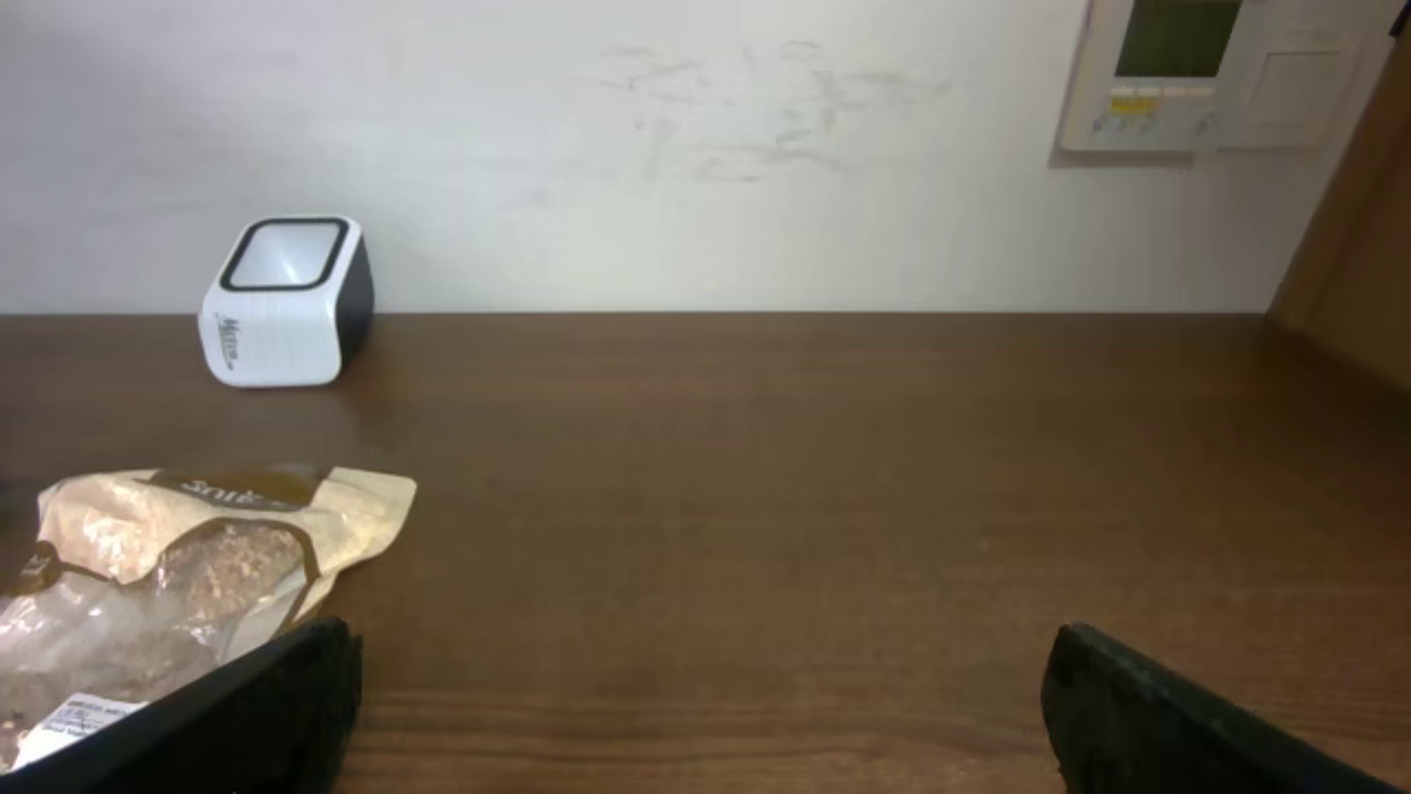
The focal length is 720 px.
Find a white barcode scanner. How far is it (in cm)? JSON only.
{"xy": [287, 309], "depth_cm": 48.0}
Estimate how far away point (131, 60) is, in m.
0.524
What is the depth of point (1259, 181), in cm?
61.9
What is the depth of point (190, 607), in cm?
28.9
